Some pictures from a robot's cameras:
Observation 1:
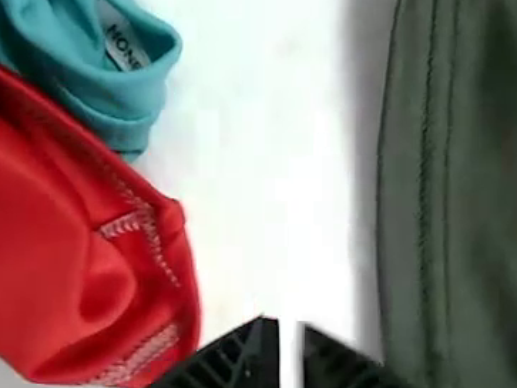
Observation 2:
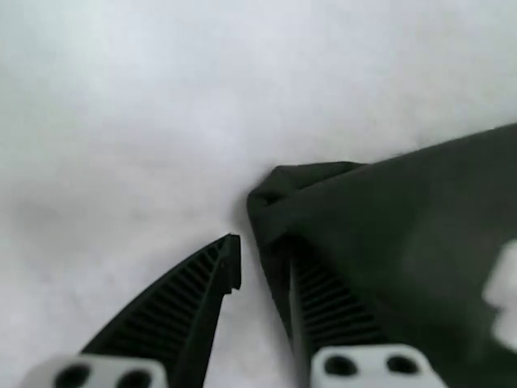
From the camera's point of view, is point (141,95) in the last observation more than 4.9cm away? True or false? True.
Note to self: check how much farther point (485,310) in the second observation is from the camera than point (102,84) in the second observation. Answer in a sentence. The front-to-back separation from point (102,84) in the second observation back to point (485,310) in the second observation is 2.8cm.
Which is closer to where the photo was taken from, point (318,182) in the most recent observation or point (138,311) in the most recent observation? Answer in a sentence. Depth-wise, of point (318,182) in the most recent observation and point (138,311) in the most recent observation, the nearer is point (138,311) in the most recent observation.
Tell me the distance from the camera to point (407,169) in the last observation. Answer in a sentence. The camera's distance to point (407,169) in the last observation comes out to 11.9cm.
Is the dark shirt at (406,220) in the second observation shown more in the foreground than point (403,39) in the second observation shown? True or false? False.
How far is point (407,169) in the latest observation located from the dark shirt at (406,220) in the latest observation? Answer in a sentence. The dark shirt at (406,220) in the latest observation lies at a distance from point (407,169) in the latest observation of about 1.9cm.
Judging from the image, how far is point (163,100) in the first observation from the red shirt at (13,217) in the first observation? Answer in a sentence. Taking depth into account, point (163,100) in the first observation and the red shirt at (13,217) in the first observation are 4.4cm apart.
